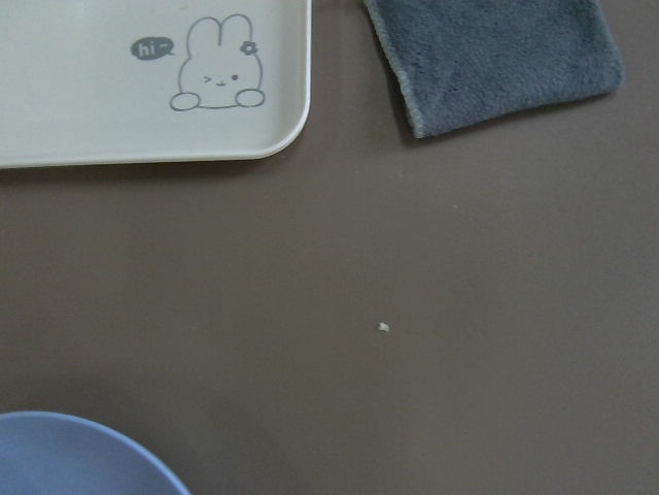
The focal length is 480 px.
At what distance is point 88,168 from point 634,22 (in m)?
0.344

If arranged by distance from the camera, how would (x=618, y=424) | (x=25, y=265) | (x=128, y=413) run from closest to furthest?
(x=618, y=424), (x=128, y=413), (x=25, y=265)

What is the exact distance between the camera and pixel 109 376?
278mm

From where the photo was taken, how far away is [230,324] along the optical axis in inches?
10.87

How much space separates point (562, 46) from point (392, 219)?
137 millimetres

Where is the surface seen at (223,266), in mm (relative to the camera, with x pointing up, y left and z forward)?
(-12, 63, 282)

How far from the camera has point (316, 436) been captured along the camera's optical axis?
0.860 feet

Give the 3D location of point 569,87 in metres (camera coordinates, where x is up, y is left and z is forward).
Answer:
(0.089, -0.134, 0.267)

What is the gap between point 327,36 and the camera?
0.298 m

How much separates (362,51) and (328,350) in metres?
0.182

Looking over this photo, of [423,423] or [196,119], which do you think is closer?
[423,423]

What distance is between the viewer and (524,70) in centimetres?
26.9

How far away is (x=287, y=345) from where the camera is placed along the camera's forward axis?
10.67 inches

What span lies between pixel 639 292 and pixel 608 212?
0.046 meters

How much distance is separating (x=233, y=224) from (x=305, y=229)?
4.4 cm

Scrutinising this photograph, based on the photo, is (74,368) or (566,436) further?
(74,368)

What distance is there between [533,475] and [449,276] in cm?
11.2

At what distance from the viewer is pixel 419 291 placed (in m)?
0.269

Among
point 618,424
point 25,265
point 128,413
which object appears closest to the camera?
point 618,424

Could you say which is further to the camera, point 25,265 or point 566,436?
point 25,265

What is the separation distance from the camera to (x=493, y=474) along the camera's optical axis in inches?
9.87

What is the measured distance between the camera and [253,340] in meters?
0.273

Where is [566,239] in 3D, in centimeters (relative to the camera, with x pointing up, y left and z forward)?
(0.3, -13.2, 26.6)
